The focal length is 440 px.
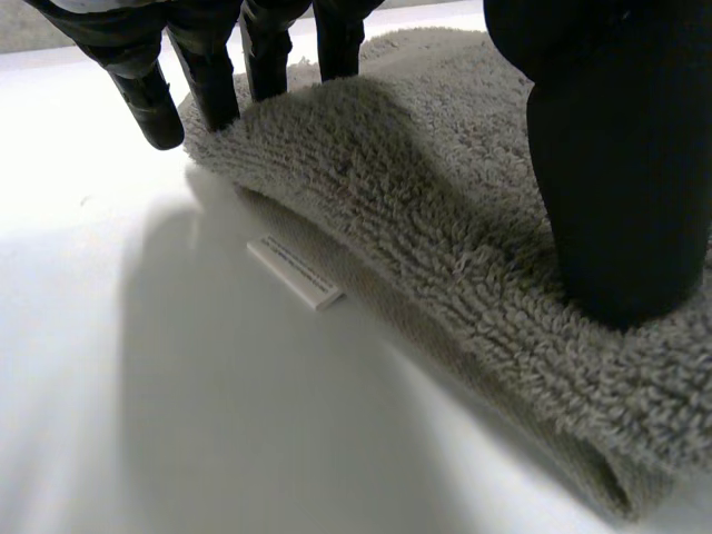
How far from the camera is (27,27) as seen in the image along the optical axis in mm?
549

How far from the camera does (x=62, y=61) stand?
478 millimetres

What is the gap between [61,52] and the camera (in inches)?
20.94
